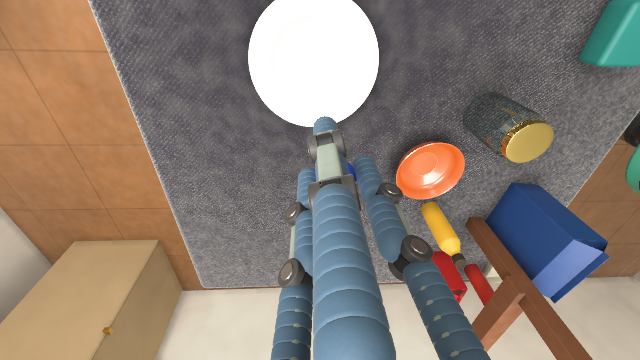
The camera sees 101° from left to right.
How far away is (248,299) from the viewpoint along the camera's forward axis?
2145mm

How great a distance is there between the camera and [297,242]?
0.138 meters

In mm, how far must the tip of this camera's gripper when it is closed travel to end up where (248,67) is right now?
458

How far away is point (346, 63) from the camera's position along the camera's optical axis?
546mm

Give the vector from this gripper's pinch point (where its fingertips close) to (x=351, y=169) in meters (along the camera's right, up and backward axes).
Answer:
(0.011, -0.002, 0.000)

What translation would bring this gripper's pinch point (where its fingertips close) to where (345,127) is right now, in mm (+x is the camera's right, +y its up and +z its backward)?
(51, 116, -459)

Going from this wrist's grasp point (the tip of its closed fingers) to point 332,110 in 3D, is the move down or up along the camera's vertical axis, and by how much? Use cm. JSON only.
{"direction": "up", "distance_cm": 14.6}

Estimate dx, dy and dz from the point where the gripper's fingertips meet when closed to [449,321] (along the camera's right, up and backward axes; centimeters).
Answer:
(3.8, -6.0, 7.9)

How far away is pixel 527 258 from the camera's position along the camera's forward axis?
690 mm

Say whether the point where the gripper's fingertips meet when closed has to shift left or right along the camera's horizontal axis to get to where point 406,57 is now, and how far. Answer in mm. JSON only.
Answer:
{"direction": "right", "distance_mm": 169}

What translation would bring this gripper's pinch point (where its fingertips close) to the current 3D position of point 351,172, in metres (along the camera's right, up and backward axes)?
(0.011, -0.004, 0.002)

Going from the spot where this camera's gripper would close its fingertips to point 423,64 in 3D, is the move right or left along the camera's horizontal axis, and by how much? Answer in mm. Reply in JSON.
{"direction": "right", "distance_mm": 208}

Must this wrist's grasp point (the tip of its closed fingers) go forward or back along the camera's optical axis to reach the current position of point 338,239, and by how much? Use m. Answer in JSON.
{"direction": "back", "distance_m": 0.107}

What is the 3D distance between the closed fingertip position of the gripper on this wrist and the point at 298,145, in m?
0.490

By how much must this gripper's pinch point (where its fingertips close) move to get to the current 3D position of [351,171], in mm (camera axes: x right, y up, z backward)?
(11, -3, 2)

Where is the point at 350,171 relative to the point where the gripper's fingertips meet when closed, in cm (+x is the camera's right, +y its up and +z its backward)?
(1.0, -0.3, 0.2)

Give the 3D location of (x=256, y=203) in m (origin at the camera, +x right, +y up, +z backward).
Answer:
(-0.180, -0.067, -0.757)
